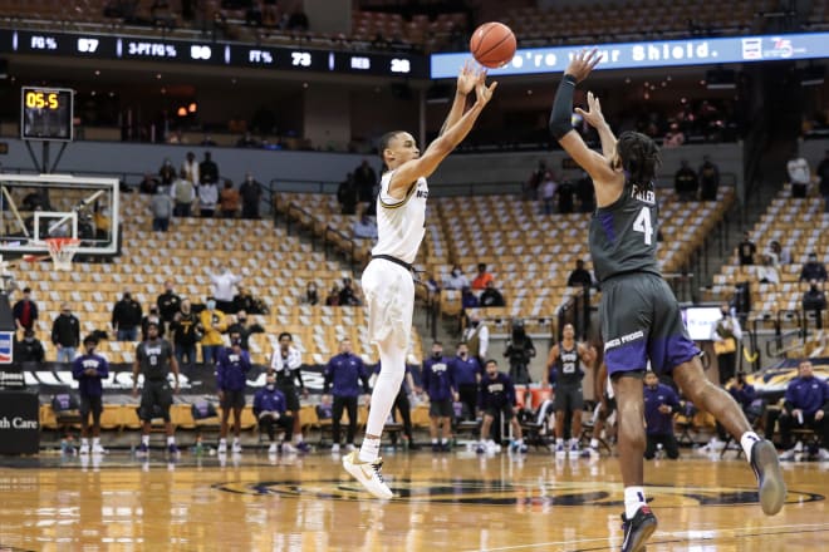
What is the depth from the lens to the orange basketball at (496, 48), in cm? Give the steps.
Edges: (469, 45), (516, 45)
True size across the line of sight ≈ 30.4 cm
Size in the image = 516 - 469 = 47 px
Focal length ≈ 1400 px
Distance from the camera = focal length · true size / size in the image = 1400 · 30.4 / 47 = 905.5 cm
